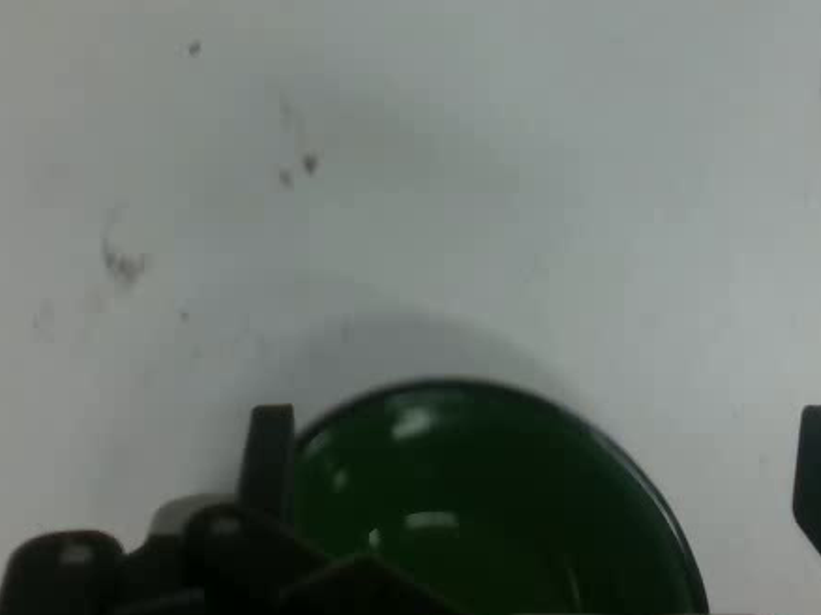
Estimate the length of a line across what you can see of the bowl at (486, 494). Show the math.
Real size ≈ 13.5 cm
Edges: (314, 425), (702, 586)
Size in the image = √((702 - 314)² + (586 - 425)²) = 420 px
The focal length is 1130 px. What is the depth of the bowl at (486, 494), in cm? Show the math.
Depth = focal length × real size / size in the image = 1130 × 13.5 / 420 = 36.3 cm
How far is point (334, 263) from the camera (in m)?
0.428
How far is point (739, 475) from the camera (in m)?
0.404
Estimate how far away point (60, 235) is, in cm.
43.2
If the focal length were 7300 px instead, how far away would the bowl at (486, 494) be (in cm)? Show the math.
Depth = focal length × real size / size in the image = 7300 × 13.5 / 420 = 234.6 cm
